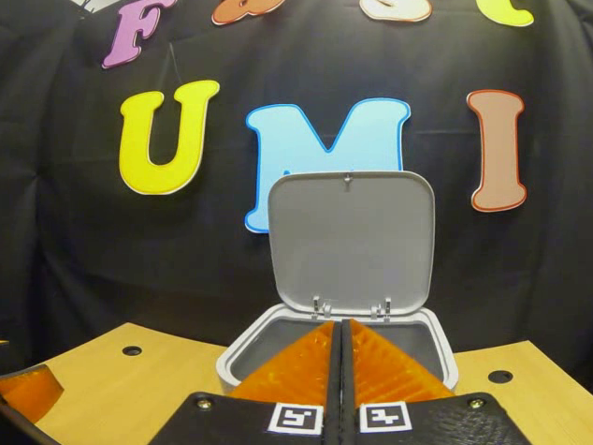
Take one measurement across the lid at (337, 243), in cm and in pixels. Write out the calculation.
True size ~ 19.1 cm
Edges: (269, 243), (433, 243)
Size in pixels = 433 - 269 = 164 px
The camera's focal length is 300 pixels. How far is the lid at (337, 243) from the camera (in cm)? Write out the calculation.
Distance from the camera = focal length * true size / size in pixels = 300 * 19.1 / 164 = 34.9 cm
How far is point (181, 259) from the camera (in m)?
0.615
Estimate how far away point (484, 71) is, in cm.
56.8
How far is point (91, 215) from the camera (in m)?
0.607
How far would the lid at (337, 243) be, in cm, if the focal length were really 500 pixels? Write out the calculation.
Distance from the camera = focal length * true size / size in pixels = 500 * 19.1 / 164 = 58.2 cm
